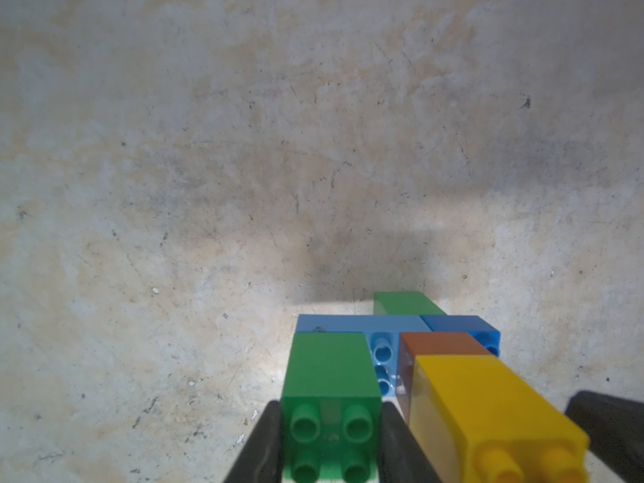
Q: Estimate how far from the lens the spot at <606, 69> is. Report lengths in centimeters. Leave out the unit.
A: 16.3
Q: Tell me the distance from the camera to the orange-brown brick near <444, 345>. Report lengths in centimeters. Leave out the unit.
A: 10.3
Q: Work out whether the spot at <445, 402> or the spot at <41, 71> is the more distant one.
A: spot at <41, 71>
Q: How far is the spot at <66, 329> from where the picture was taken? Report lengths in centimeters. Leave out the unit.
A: 17.1
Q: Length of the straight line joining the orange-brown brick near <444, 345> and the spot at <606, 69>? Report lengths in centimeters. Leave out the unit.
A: 18.8
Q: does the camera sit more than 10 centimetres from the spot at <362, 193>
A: yes
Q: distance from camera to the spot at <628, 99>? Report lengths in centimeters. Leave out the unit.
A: 16.6
